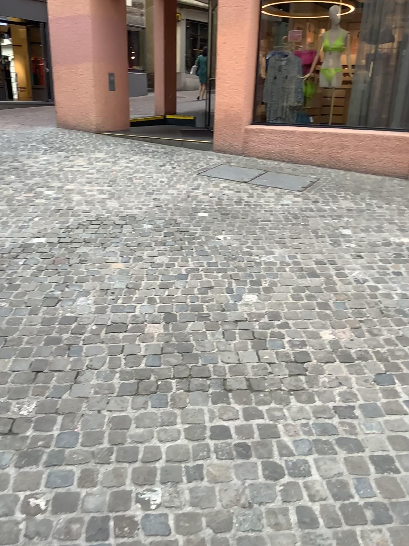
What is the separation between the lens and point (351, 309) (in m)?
2.83

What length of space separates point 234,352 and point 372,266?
149 cm

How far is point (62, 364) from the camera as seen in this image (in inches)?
92.0

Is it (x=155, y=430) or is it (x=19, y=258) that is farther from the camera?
(x=19, y=258)

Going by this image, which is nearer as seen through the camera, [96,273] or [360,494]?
[360,494]

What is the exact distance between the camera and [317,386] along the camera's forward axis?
2.20 meters

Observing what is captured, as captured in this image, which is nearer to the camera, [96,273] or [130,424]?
[130,424]

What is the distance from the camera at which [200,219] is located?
4188 millimetres

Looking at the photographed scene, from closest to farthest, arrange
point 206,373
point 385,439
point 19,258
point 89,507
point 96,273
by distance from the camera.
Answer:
point 89,507, point 385,439, point 206,373, point 96,273, point 19,258

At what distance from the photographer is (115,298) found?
9.61ft

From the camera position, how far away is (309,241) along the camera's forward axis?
377 centimetres

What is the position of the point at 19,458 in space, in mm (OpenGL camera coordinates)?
(-729, -756, -1789)

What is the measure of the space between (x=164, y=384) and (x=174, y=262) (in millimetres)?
1327

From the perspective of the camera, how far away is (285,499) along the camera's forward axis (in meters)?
1.65

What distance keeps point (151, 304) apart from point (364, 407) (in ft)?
4.56

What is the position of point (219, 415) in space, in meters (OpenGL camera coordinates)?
(0.07, -0.66, -2.02)

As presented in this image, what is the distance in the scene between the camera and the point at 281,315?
276cm

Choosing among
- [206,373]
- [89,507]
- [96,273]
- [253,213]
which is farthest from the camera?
[253,213]

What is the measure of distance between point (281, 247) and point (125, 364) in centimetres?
179

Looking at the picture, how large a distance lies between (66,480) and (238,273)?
188cm

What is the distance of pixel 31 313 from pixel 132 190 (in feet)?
8.25

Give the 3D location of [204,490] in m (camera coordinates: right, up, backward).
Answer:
(0.00, -0.83, -1.68)

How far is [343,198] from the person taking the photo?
492cm
